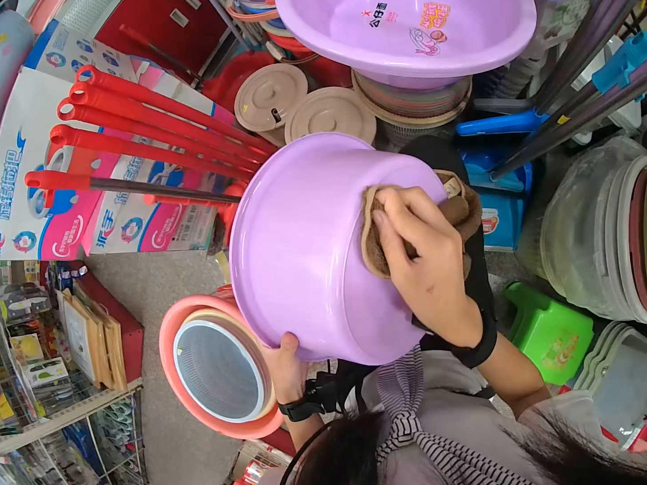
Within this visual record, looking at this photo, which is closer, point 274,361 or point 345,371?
point 274,361

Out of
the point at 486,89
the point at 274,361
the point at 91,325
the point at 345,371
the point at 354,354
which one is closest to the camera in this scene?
the point at 354,354

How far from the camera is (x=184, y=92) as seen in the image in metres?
0.49

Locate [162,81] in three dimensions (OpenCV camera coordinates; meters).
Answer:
(-0.330, -0.329, 0.414)

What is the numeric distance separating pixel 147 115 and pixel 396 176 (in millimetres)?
348

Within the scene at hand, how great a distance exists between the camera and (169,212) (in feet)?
2.22

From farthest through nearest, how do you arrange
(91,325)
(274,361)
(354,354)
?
(91,325), (274,361), (354,354)

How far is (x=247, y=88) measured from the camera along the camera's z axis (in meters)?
0.66

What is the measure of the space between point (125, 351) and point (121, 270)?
44.0 cm

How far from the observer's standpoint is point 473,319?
0.706 feet

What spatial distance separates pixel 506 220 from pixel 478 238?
386 millimetres

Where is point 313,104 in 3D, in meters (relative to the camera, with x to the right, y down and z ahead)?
(-0.027, -0.341, 0.613)

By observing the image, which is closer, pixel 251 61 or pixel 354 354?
pixel 354 354

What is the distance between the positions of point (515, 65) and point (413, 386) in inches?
26.07

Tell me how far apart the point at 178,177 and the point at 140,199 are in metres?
0.13

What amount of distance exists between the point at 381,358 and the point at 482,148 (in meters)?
0.73

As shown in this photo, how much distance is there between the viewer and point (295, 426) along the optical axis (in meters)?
0.34

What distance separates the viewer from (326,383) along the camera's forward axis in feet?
1.17

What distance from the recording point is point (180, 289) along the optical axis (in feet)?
3.40

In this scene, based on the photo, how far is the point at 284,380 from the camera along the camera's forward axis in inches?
12.74

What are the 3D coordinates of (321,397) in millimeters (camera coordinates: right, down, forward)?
(-4, 228, 359)

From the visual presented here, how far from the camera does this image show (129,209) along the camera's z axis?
533 mm

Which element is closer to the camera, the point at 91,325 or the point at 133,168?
the point at 133,168
